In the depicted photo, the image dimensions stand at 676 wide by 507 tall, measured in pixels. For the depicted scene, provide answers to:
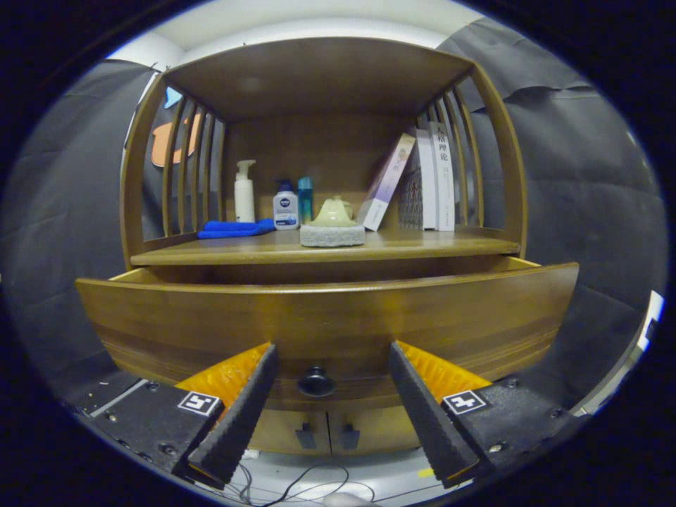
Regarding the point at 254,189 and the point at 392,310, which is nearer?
the point at 392,310

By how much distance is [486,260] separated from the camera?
0.268 meters

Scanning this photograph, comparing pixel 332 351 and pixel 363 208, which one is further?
pixel 363 208

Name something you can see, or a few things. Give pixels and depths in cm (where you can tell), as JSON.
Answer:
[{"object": "pale teapot", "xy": [332, 213], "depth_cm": 25.0}, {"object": "small white-and-blue bottle", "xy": [286, 205], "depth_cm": 51.4}, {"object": "small black knob", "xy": [316, 382]}, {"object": "countertop", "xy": [425, 244], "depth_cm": 25.0}, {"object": "folded blue cloth", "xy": [235, 229], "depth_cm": 41.2}, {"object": "white pump bottle", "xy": [244, 191], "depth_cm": 46.4}]

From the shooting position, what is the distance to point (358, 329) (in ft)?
0.438

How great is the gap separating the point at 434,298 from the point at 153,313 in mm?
204

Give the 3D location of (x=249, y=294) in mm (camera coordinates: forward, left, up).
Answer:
(125, 52, -28)

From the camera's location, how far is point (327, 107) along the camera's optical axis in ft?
1.513

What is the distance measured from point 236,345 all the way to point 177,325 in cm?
5.0

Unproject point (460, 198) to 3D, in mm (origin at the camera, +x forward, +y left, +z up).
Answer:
(375, -233, 122)

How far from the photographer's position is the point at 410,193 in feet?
1.522

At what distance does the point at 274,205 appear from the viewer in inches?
20.15

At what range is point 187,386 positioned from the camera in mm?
70

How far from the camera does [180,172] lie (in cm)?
32.1

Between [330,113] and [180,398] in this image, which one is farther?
[330,113]

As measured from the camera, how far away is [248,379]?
0.297ft

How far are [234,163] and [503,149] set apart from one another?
601 mm

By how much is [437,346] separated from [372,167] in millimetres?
518
